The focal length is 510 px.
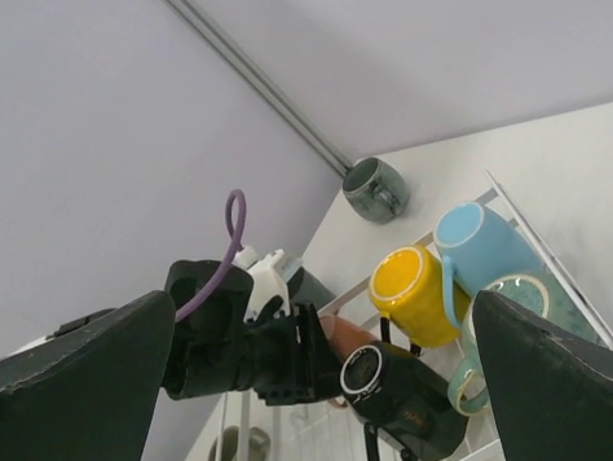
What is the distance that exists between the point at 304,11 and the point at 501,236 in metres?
0.525

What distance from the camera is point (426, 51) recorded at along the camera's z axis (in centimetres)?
74.9

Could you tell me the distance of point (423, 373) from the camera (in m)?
0.445

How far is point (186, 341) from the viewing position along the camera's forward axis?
421mm

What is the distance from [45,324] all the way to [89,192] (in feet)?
0.702

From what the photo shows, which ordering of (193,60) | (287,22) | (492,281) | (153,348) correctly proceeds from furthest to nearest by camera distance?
(193,60)
(287,22)
(492,281)
(153,348)

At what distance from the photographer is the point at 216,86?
0.965 m

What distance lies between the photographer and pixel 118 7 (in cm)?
86.8

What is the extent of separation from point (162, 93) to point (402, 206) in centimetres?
46.6

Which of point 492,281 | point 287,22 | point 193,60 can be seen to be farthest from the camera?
point 193,60

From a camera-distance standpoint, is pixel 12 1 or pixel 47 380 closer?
pixel 47 380

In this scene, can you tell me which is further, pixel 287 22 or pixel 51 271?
pixel 287 22

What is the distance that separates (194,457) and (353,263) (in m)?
0.404

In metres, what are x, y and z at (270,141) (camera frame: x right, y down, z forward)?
(-0.070, -0.179, 1.029)

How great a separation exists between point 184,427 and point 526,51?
814 millimetres

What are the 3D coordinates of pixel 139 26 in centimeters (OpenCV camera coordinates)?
(-28.8, -35.2, 88.7)

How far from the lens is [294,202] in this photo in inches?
41.47

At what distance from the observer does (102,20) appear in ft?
2.800

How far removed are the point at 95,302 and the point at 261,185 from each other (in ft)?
1.221

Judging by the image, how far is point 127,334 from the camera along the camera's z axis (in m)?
0.118

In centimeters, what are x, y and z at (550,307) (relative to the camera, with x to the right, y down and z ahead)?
(18.8, 5.9, 37.9)

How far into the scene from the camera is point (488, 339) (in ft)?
0.443

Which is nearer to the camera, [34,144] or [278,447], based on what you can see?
[278,447]
